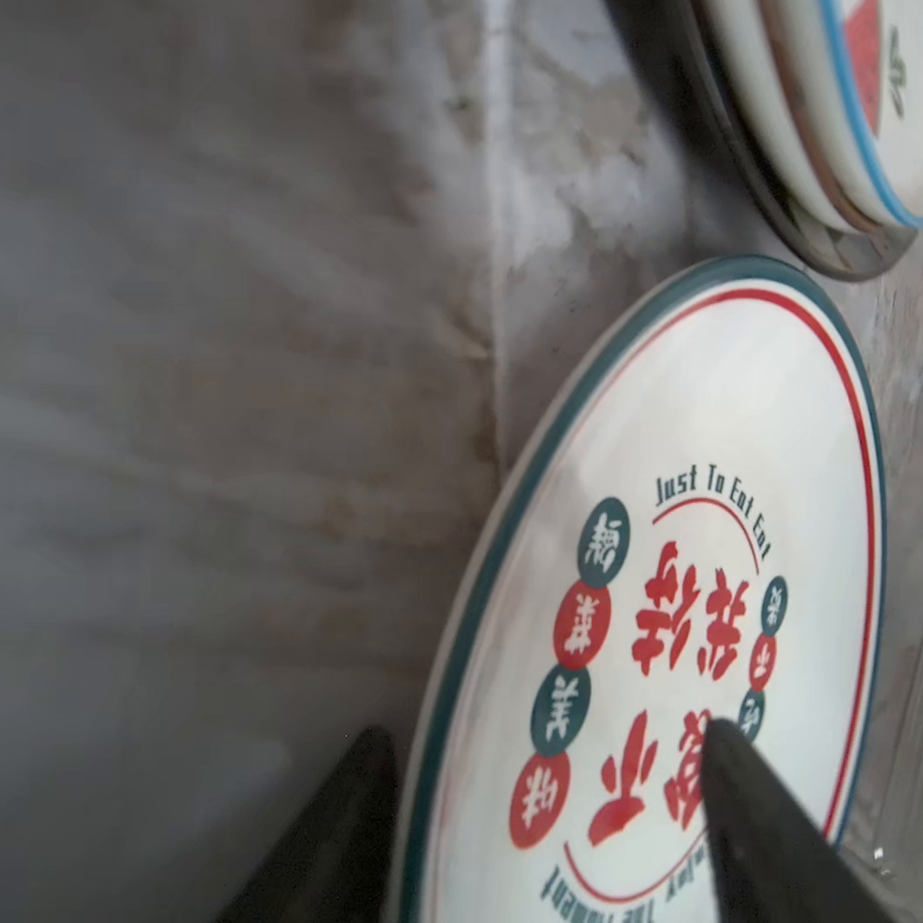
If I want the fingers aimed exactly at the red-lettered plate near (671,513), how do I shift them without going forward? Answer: 3 centimeters right and 1 centimeter up
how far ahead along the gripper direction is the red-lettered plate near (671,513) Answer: 5 centimeters
